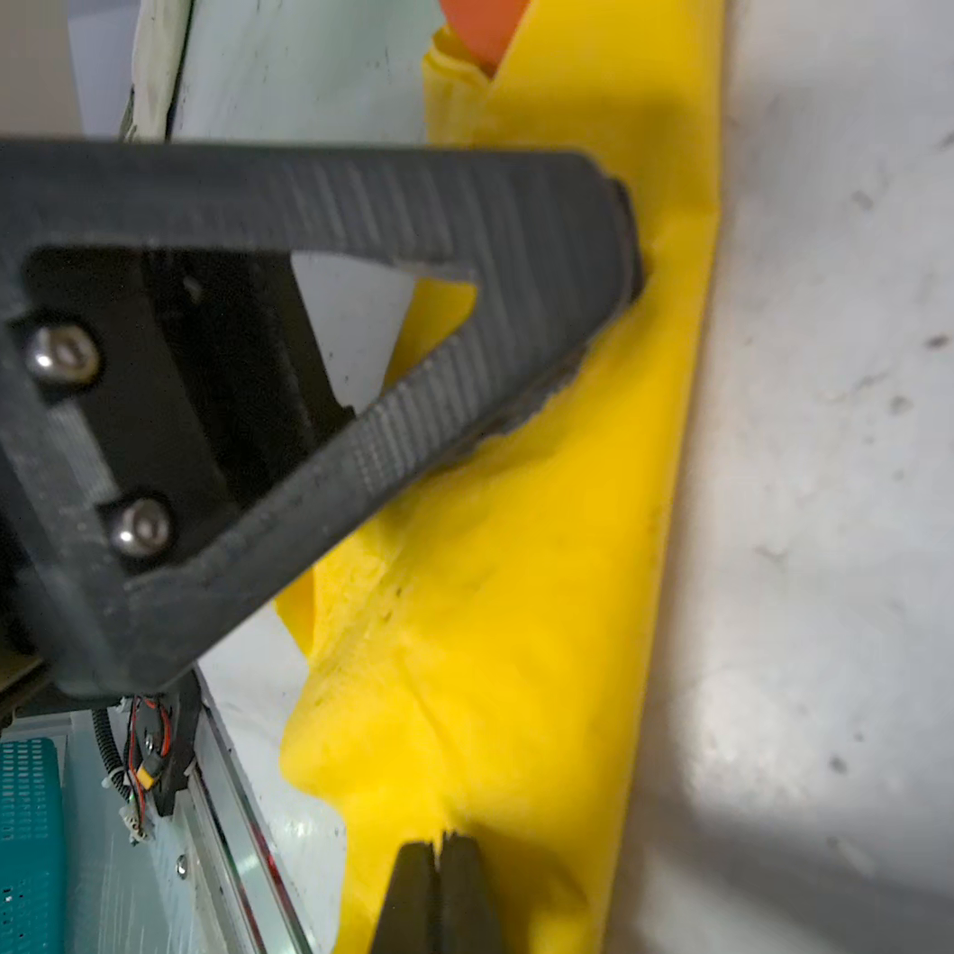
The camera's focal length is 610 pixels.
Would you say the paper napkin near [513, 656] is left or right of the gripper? Right
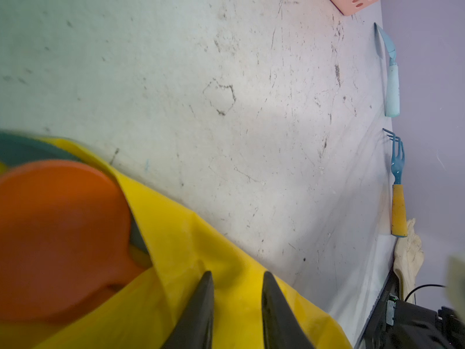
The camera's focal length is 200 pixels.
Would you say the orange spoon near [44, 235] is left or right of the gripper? Left
